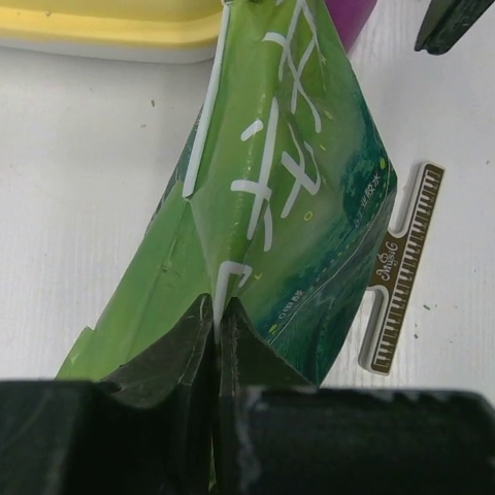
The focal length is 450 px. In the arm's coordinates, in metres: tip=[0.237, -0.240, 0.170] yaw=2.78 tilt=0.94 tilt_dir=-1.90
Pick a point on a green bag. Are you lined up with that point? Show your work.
Green bag: pixel (259, 160)
Going straight down, the gripper lands at: (243, 288)
Error right in the picture ≈ 0.012 m
Error up in the picture ≈ 0.042 m
Picture right, in the arm's axes = (cos(yaw), sin(yaw)) = (cos(2.78), sin(2.78)) = (-0.935, 0.354)
Picture up, in the arm's axes = (-sin(yaw), cos(yaw)) = (-0.354, -0.935)
Move = error right × picture right + error up × picture up = 0.012 × (-0.935, 0.354) + 0.042 × (-0.354, -0.935) = (-0.026, -0.035) m
Goal = tip + move = (0.237, -0.240) + (-0.026, -0.035) = (0.211, -0.275) m
Distance to move = √((-0.026)² + (-0.035)²) = 0.044 m
Lined up (within 0.02 m)? 0.044 ≥ 0.02, so no
